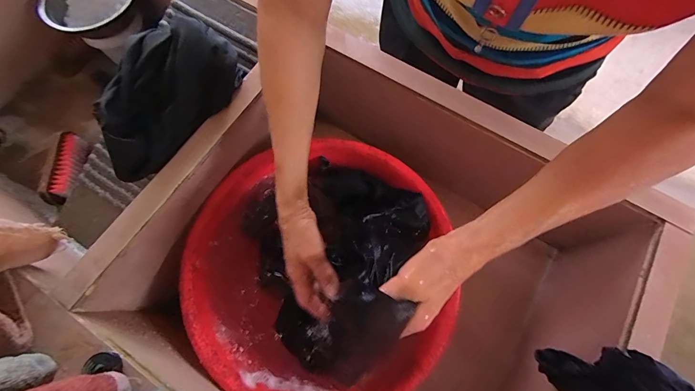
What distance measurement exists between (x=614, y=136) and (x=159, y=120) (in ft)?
1.509

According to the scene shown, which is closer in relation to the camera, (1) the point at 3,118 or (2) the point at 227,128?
(2) the point at 227,128

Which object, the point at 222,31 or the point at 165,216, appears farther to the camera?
the point at 222,31

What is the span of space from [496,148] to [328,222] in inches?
10.77

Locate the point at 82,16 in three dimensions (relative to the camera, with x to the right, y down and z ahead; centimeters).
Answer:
(-50.0, -33.7, 61.2)

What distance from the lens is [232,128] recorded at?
43.1 centimetres

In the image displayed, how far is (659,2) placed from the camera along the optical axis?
198 mm

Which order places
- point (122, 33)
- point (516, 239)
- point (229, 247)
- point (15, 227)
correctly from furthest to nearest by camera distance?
point (122, 33), point (229, 247), point (15, 227), point (516, 239)

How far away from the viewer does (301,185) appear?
384 millimetres

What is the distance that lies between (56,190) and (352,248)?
51.8 centimetres

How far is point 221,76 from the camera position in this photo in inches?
16.32

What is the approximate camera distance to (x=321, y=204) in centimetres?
50.4

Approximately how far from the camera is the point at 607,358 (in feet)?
1.044

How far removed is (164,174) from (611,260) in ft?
2.187

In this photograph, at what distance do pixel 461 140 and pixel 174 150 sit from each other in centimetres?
40.5

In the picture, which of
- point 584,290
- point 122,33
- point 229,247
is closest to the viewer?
point 229,247

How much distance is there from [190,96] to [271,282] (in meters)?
0.275

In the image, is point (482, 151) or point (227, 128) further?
point (482, 151)

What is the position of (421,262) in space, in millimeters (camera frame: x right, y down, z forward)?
(62, 57, 275)

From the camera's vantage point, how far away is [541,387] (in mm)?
411

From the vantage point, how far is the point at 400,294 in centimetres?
26.8

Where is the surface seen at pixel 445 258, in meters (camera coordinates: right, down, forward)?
(0.083, 0.053, 0.274)

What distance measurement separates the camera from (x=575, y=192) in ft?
0.889
